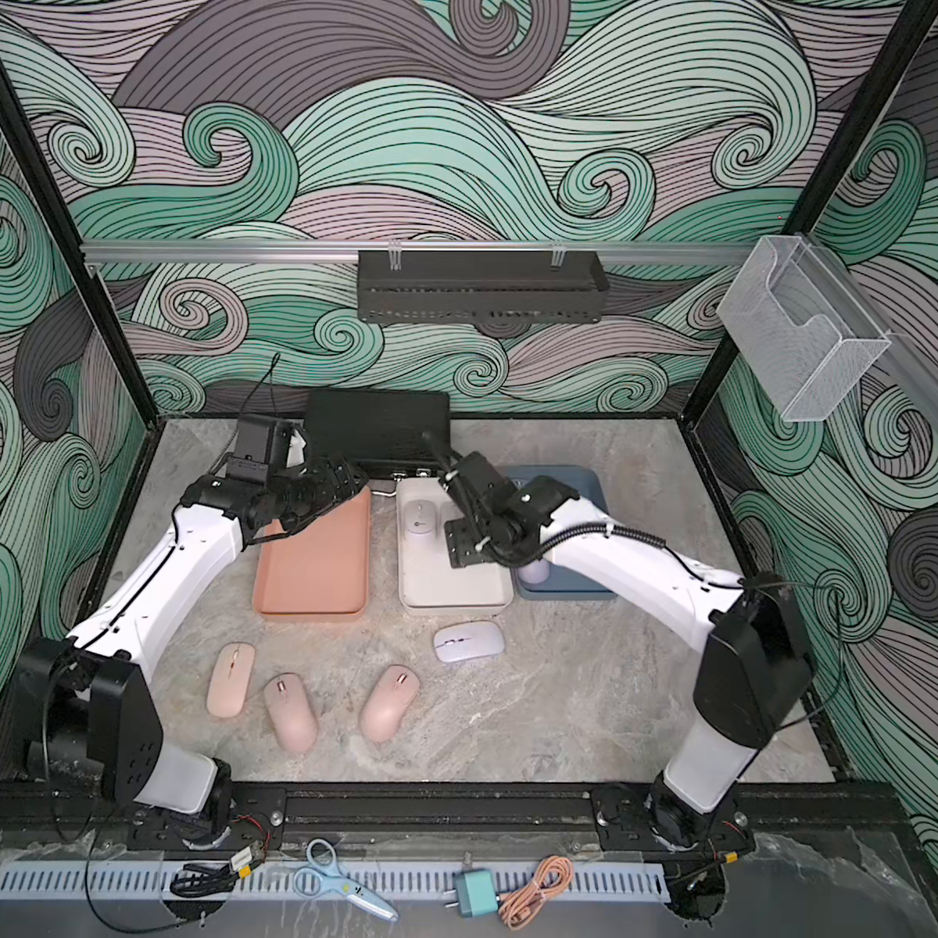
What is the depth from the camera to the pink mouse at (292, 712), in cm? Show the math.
Physical size ≈ 12.0 cm
Opposite edges: (278, 671), (306, 753)
Apparent size = √((306 - 278)² + (753 - 671)²) = 87 px
Focal length ≈ 570 px
Distance = focal length × physical size / apparent size = 570 × 12.0 / 87 = 78.6 cm
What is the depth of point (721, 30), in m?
0.748
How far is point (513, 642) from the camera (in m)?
0.911
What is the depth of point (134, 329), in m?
1.117
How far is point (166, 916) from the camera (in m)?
0.686
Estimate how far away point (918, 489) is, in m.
0.741
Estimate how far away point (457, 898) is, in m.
0.679
